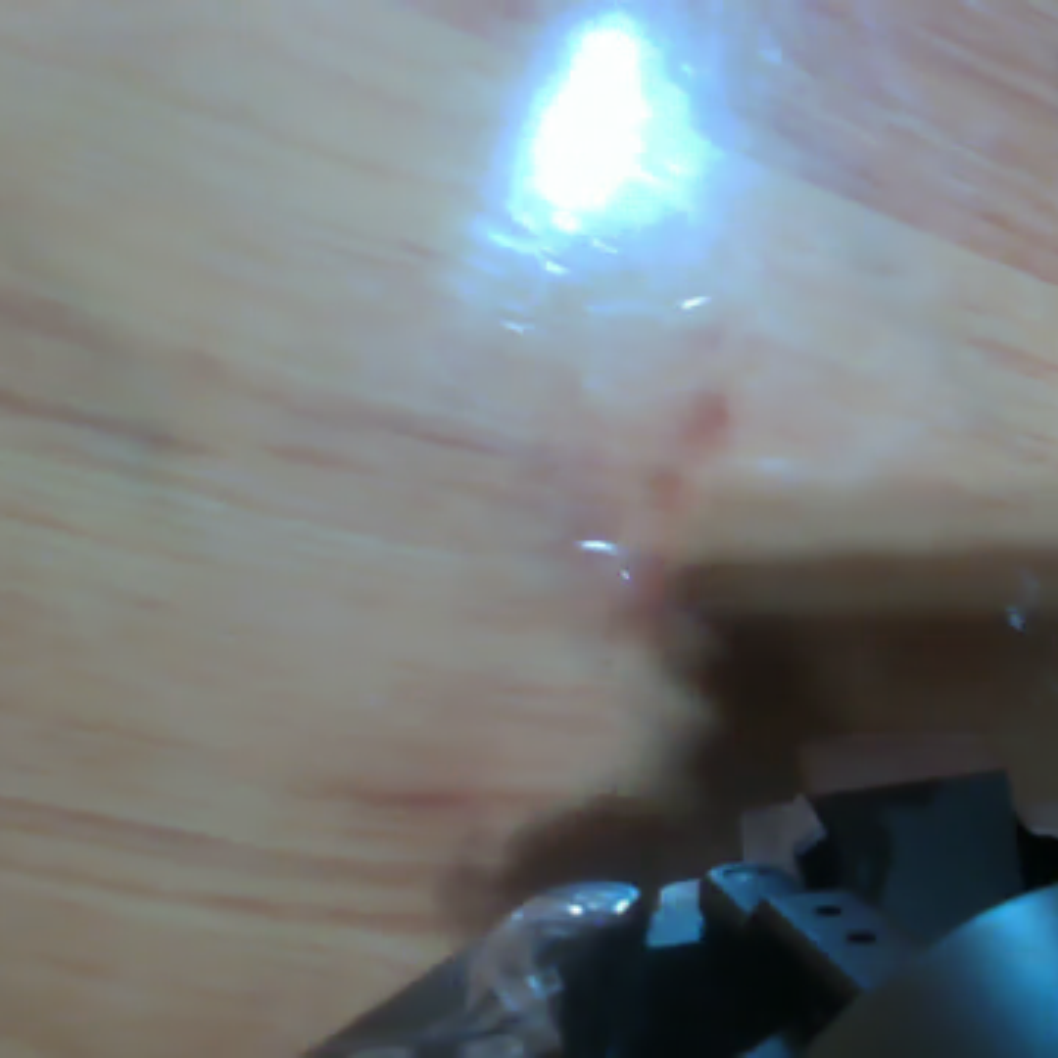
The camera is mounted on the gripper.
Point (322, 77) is 0 cm above the table.
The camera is 25 cm above the table.
